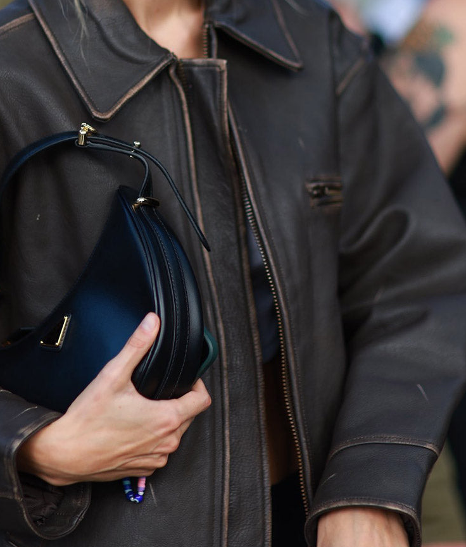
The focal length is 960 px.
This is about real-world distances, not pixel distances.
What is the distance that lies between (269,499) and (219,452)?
11 cm

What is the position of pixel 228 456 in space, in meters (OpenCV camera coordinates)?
(-0.01, 0.28, 1.49)

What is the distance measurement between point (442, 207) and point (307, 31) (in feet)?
1.31

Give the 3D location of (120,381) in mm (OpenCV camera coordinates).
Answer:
(-152, 145, 1303)

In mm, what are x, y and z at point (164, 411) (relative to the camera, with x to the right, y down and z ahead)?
(-94, 192, 1340)

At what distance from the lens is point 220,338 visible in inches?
59.0

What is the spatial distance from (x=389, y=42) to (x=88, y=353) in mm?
2015

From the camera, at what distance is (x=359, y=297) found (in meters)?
1.74

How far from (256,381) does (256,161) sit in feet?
1.16

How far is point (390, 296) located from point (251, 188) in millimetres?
353

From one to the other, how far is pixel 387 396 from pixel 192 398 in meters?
0.38

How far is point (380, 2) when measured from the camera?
5025 mm

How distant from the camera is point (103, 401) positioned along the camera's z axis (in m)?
1.31

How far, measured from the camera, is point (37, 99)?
1447 millimetres

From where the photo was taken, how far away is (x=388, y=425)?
1552mm

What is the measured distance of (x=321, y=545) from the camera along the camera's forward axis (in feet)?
4.92

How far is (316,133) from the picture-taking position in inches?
64.6

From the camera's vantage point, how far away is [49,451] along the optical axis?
134cm
